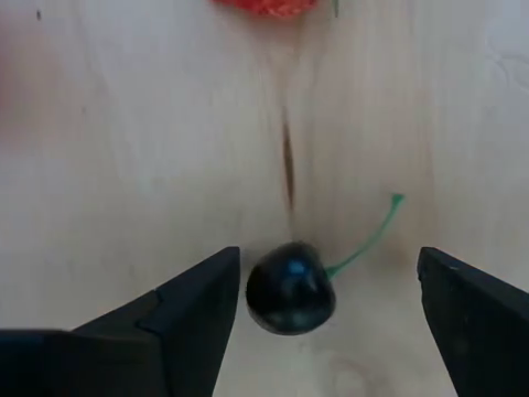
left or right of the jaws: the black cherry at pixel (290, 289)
I'd say left.
